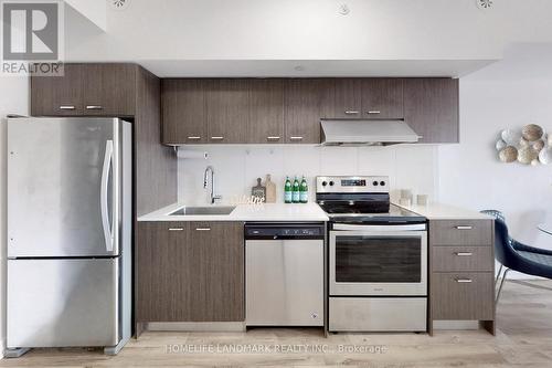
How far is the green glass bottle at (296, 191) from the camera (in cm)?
328.1
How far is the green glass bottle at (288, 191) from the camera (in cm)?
329.1
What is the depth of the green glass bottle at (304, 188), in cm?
328.1
